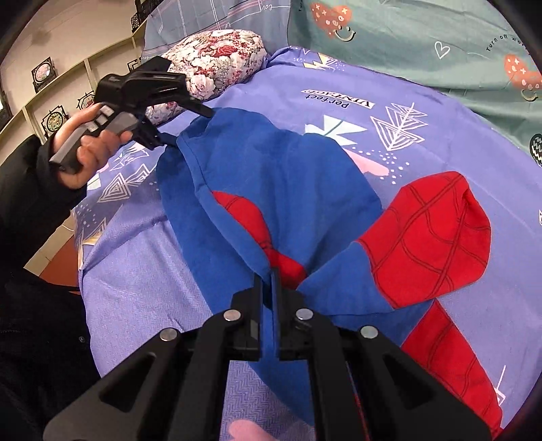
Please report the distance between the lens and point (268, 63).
58.3 centimetres.

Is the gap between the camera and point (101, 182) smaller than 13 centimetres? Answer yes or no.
No.

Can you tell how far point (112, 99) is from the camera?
17.9 centimetres.

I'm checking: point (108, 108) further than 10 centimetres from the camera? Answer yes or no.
Yes.

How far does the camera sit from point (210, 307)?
15.4 centimetres.

